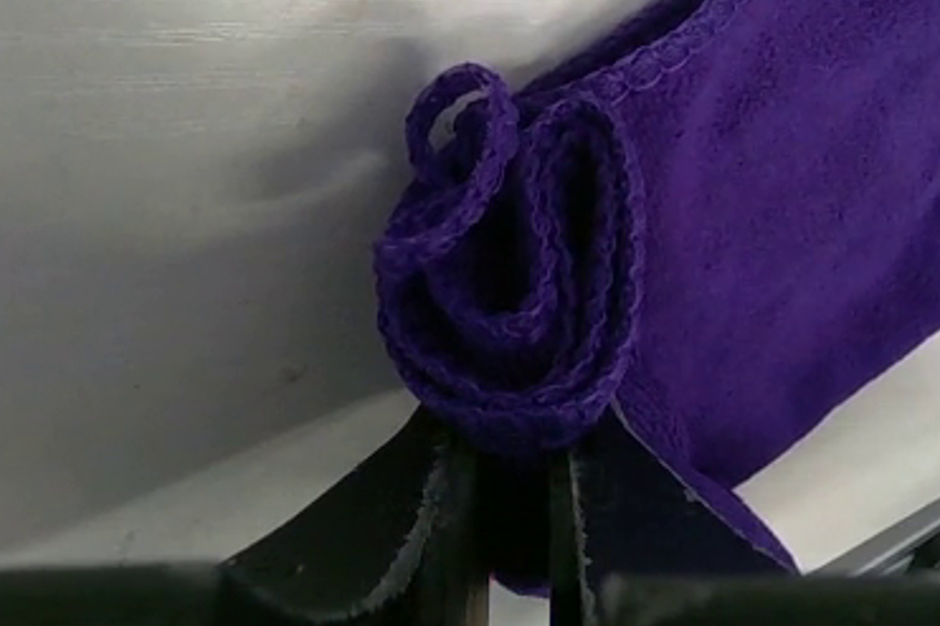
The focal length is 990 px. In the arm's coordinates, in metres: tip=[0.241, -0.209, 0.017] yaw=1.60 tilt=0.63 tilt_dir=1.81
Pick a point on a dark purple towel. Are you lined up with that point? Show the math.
Dark purple towel: pixel (713, 221)
Going straight down, the gripper lands at: (498, 314)
Gap right in the picture ~ 0.040 m
Gap up in the picture ~ 0.002 m
Picture right, in the arm's axes = (cos(yaw), sin(yaw)) = (cos(1.60), sin(1.60)) = (-0.029, 1.000)
Picture up, in the arm's axes = (-sin(yaw), cos(yaw)) = (-1.000, -0.029)
Move = gap right * picture right + gap up * picture up = 0.040 * (-0.029, 1.000) + 0.002 * (-1.000, -0.029) = (-0.003, 0.040) m
New position = tip + move = (0.241, -0.209) + (-0.003, 0.040) = (0.238, -0.169) m
Length of the move = sqrt((-0.003)**2 + 0.040**2) = 0.040 m
Lined up (within 0.02 m)? 0.040 >= 0.02, so no
